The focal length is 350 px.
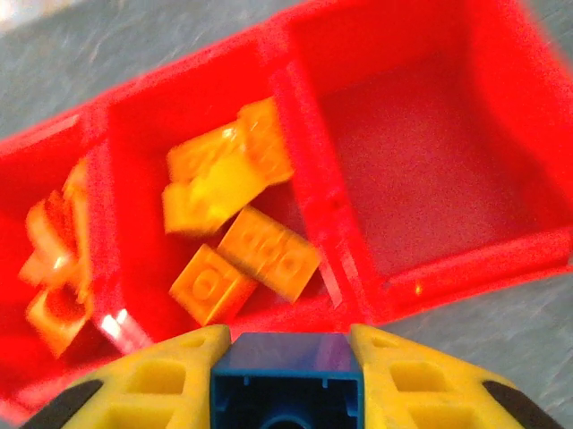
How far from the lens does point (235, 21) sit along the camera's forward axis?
0.319 meters

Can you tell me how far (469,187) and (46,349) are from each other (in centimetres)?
31.7

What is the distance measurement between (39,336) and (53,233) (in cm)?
7.9

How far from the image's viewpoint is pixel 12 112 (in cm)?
36.8

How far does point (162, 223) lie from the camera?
235 mm

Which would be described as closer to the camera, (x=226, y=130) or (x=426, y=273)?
(x=426, y=273)

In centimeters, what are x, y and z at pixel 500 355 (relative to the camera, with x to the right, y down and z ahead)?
(11.8, 8.1, 19.4)

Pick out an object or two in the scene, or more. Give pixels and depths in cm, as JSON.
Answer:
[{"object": "containers", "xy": [448, 273], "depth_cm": 17.3}]

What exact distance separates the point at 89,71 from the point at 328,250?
0.336 metres

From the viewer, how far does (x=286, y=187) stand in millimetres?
254

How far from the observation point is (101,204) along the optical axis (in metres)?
0.198

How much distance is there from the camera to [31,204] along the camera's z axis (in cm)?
27.3

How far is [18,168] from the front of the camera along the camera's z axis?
9.78 inches

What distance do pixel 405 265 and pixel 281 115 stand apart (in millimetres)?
119

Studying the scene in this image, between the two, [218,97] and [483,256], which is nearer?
[483,256]

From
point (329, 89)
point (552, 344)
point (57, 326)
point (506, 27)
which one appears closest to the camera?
point (506, 27)

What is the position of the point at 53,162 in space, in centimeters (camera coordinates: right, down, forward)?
(-17.1, -3.6, 25.1)

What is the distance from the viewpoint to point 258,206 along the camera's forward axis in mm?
256
